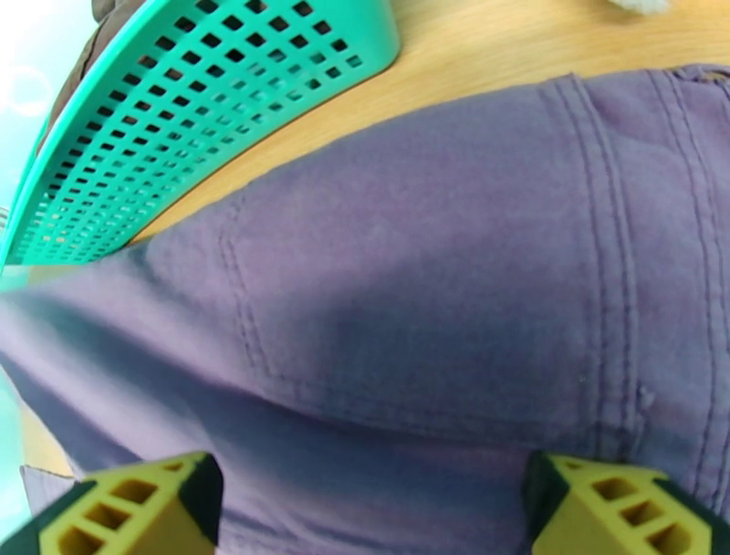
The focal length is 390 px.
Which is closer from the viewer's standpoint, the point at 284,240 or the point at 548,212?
the point at 548,212

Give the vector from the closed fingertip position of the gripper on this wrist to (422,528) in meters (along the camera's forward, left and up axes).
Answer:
(0.014, -0.013, -0.028)

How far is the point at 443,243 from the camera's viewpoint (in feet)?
0.381

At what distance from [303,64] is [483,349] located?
13.1 centimetres

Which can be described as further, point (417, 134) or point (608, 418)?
point (417, 134)

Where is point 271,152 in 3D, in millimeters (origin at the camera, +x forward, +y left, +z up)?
(181, 52, 68)

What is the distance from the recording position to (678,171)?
0.285 feet

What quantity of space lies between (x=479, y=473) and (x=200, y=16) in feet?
0.569

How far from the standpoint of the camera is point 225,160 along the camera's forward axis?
19.0 cm

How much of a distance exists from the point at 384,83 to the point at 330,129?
0.109ft

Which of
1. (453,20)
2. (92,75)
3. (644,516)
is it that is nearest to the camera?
(644,516)

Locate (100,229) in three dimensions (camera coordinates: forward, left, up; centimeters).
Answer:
(20.0, 18.0, 3.8)

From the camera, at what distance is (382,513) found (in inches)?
4.34

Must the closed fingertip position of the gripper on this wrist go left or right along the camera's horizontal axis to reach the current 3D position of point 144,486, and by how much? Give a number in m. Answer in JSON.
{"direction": "left", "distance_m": 0.056}

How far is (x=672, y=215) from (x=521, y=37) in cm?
10.2

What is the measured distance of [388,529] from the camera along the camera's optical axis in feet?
0.357

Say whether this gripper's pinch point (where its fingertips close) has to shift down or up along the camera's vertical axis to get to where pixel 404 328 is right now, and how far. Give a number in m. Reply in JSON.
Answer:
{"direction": "up", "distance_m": 0.036}

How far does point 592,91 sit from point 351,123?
104 mm

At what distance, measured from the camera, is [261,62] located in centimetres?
12.8

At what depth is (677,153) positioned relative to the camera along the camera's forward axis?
87 millimetres

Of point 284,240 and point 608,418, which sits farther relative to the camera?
point 284,240

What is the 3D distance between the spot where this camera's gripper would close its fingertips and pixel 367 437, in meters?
0.033

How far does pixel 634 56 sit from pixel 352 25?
11.9 centimetres

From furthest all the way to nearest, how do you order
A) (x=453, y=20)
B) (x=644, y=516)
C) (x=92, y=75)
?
(x=453, y=20) → (x=92, y=75) → (x=644, y=516)

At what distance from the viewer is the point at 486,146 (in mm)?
112

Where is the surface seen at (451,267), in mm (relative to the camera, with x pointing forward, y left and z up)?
(114, -23, 6)

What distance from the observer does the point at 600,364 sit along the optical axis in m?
0.090
